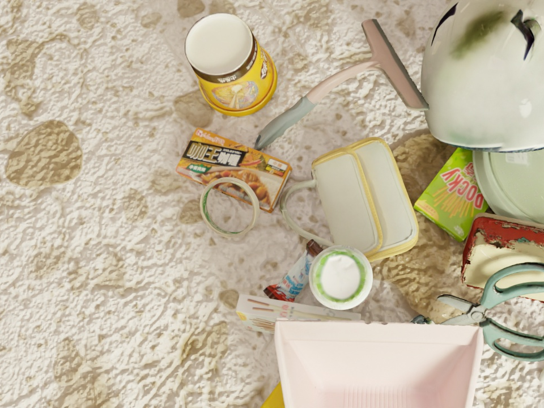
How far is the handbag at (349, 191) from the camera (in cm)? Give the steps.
Opposite edges: (287, 223), (402, 180)
Physical size ≈ 17.2 cm
Size in the image = sqrt((402 - 287)^2 + (223 - 180)^2) = 123 px
Focal length ≈ 520 px
Distance = focal length * physical size / size in the image = 520 * 17.2 / 123 = 72.7 cm
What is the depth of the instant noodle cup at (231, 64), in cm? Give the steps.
Opposite edges: (205, 16), (253, 113)
Physical size ≈ 15.5 cm
Size in the image = sqrt((253 - 205)^2 + (113 - 16)^2) = 108 px
Distance = focal length * physical size / size in the image = 520 * 15.5 / 108 = 74.6 cm
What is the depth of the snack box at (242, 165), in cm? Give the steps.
Opposite edges: (185, 148), (282, 189)
Physical size ≈ 15.3 cm
Size in the image = sqrt((282 - 185)^2 + (189 - 148)^2) = 105 px
Distance = focal length * physical size / size in the image = 520 * 15.3 / 105 = 75.8 cm
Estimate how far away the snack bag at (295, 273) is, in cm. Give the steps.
Opposite edges: (319, 245), (270, 298)
Physical size ≈ 9.9 cm
Size in the image = sqrt((319 - 270)^2 + (298 - 245)^2) = 72 px
Distance = focal length * physical size / size in the image = 520 * 9.9 / 72 = 71.5 cm
